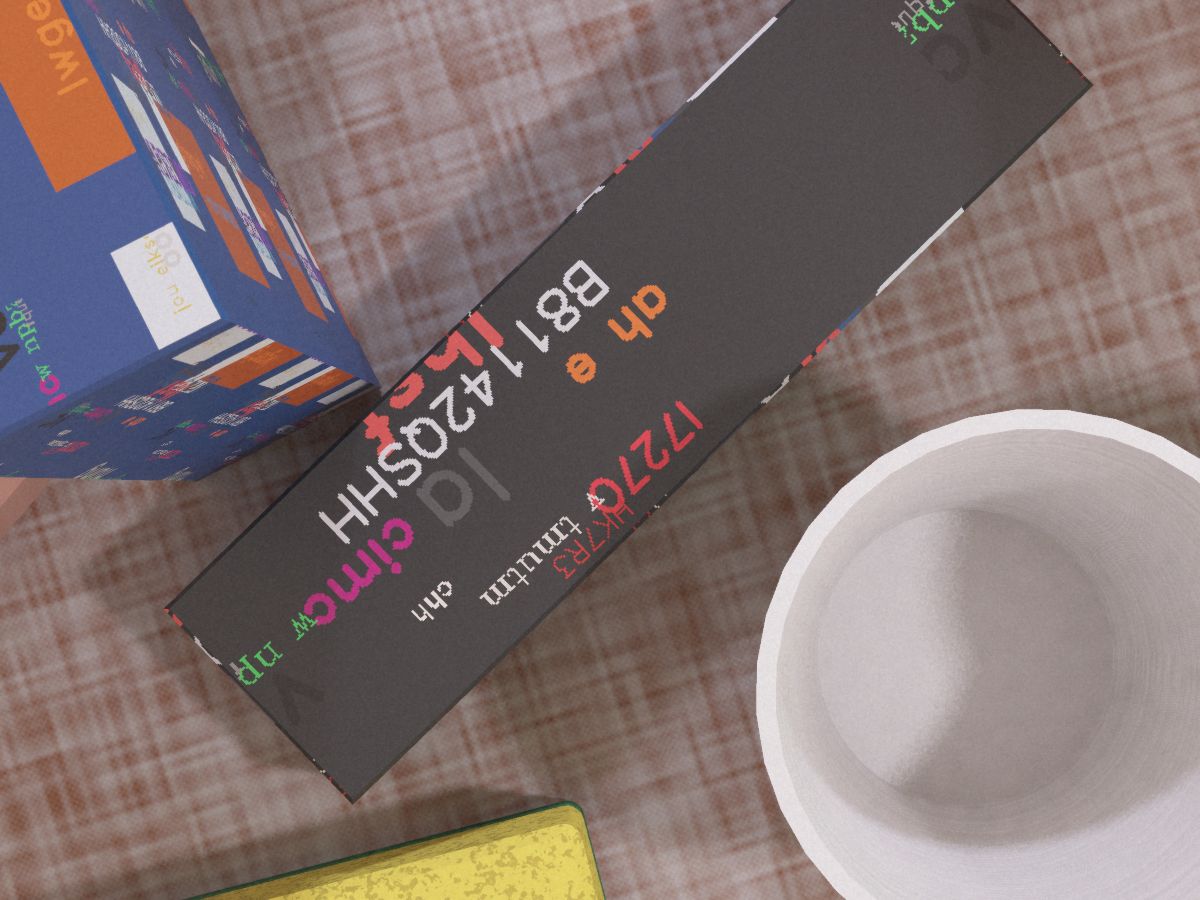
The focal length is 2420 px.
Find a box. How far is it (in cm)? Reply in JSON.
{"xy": [616, 364], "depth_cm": 42.1}
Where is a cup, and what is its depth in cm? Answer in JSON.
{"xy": [995, 668], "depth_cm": 45.1}
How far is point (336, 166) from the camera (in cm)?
45.7
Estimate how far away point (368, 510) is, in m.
0.421
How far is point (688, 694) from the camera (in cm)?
45.5
